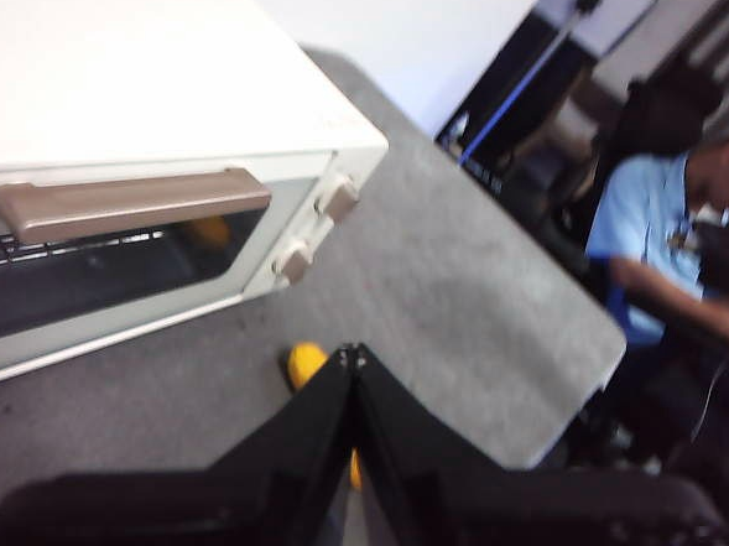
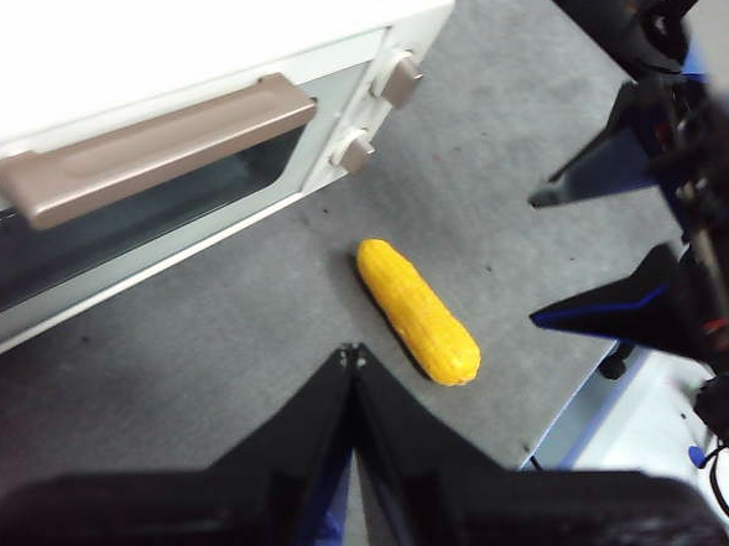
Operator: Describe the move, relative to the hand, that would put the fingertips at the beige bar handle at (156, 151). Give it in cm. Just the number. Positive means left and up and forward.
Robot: 7.5, 3.1, 10.8
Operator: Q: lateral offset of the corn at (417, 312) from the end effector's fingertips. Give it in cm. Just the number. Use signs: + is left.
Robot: -4.9
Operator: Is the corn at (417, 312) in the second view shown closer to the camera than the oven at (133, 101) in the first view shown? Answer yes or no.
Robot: no
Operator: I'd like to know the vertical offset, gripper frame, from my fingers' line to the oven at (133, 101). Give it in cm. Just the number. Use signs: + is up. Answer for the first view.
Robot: 4.1
